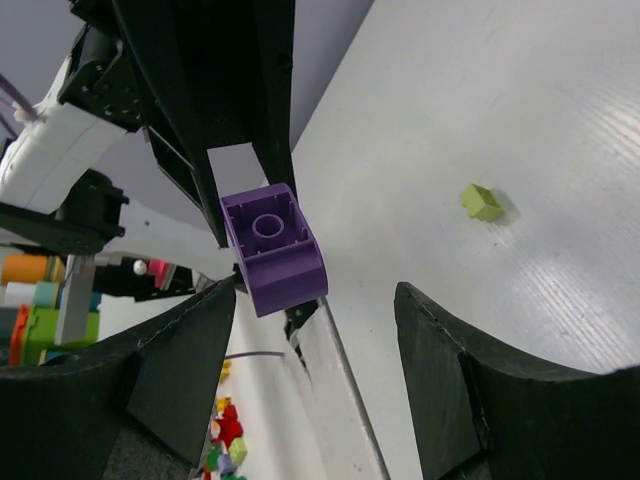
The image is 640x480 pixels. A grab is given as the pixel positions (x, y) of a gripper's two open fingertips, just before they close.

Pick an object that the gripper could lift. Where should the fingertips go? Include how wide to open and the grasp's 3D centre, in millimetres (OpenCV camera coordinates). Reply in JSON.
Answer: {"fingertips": [[480, 227], [492, 182]], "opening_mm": 49, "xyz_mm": [166, -34, 410]}

